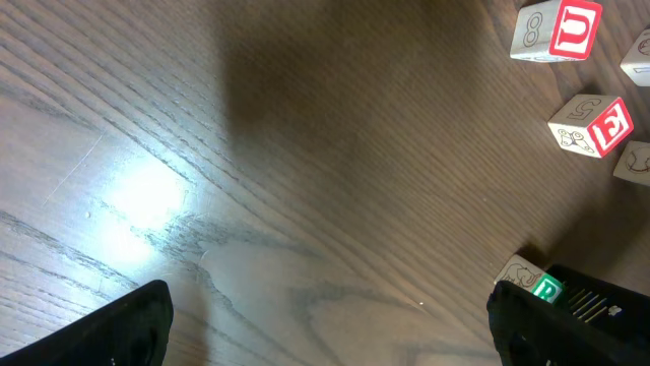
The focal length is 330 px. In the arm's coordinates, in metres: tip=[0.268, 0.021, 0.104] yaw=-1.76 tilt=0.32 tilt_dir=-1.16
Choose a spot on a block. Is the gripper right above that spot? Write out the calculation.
Block: pixel (556, 26)
Where the gripper would land: (275, 187)
Error right in the image ≈ 0.157 m
Error up in the image ≈ 0.095 m
Image right, in the arm's axes = (cos(yaw), sin(yaw)) = (cos(-1.76), sin(-1.76)) = (-0.188, -0.982)
Image up, in the arm's axes = (-sin(yaw), cos(yaw)) = (0.982, -0.188)
Move = error right × image right + error up × image up = 0.157 × (-0.188, -0.982) + 0.095 × (0.982, -0.188) = (0.064, -0.172) m
Target = tip + move = (0.268, 0.021) + (0.064, -0.172) = (0.332, -0.151) m
Length of the move = √(0.064² + (-0.172)²) = 0.184 m
Lined up (within 0.02 m)? 0.184 ≥ 0.02, so no
